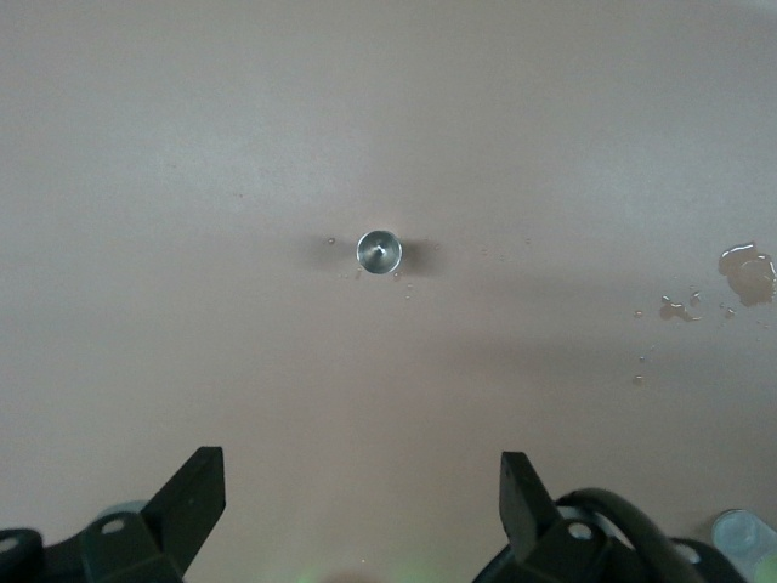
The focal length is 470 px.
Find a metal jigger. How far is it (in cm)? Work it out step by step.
Location: (379, 249)
Endpoints: (357, 252), (401, 252)
Size in pixels = 401 − 357 = 44 px
Actual size ≈ 5.6 cm
Depth = focal length × actual size / size in pixels = 470 × 5.6 / 44 = 59.8 cm
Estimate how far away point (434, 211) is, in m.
0.614
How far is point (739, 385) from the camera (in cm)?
64.5
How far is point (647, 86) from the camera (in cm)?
58.1
